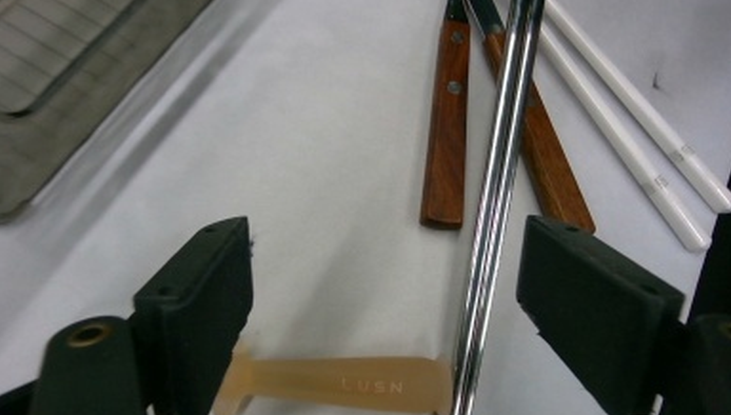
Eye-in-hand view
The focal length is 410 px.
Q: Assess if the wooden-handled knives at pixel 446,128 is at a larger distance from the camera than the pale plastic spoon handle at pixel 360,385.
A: yes
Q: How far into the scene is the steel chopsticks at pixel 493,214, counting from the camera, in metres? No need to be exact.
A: around 0.17 metres
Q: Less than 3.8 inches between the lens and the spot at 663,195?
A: no
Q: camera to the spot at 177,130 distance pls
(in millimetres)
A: around 169 millimetres
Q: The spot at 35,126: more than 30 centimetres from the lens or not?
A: no
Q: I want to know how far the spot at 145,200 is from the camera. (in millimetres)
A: around 159 millimetres
